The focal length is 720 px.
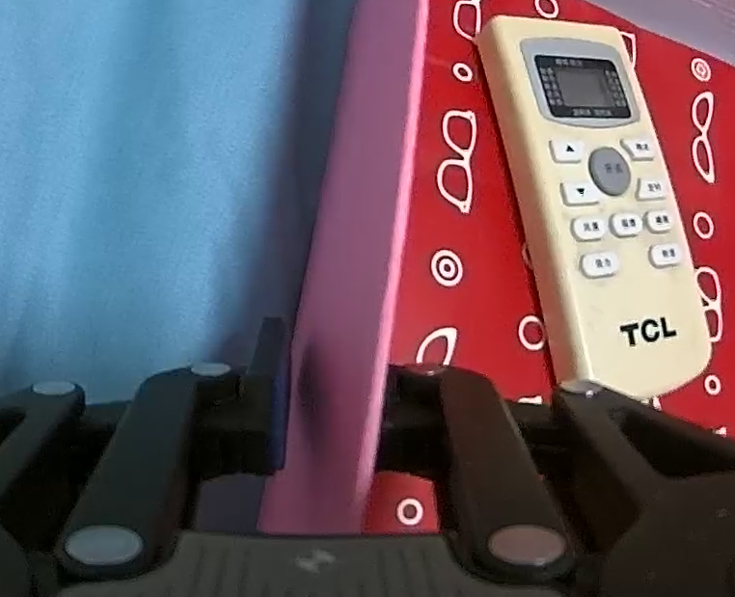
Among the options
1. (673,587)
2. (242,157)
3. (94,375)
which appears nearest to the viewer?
(673,587)

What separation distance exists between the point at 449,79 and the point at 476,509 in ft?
0.583

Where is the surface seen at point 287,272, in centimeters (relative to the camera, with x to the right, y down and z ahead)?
(-2.5, -0.8, 22.7)

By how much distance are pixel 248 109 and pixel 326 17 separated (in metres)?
0.053

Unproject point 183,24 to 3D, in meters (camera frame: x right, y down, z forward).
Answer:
(-0.064, -0.095, 0.235)

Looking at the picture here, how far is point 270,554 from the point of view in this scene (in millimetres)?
66

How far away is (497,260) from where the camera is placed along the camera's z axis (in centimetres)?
20.9

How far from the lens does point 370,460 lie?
0.104 m

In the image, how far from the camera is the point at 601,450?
3.19 inches

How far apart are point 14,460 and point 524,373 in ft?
0.500

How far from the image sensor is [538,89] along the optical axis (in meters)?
0.217

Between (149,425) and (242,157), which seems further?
(242,157)

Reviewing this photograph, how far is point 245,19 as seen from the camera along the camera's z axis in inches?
9.56

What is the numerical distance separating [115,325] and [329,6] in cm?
14.4

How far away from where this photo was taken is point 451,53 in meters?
0.227

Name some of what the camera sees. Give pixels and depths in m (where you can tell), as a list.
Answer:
- pink box [398,113]
- cream TCL remote [596,202]: 0.210 m

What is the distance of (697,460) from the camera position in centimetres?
8.1

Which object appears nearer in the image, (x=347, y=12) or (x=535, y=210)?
(x=535, y=210)
